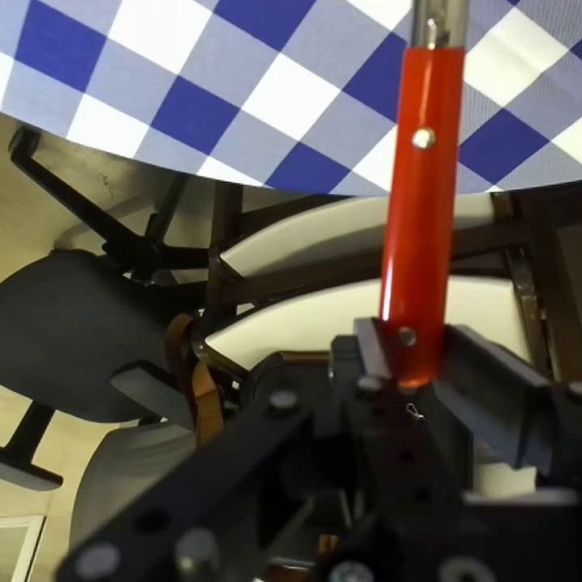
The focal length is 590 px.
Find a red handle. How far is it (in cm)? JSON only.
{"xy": [420, 221], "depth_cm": 15.4}
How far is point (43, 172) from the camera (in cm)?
133.5
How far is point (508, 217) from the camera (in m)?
0.872
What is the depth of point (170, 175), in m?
1.479
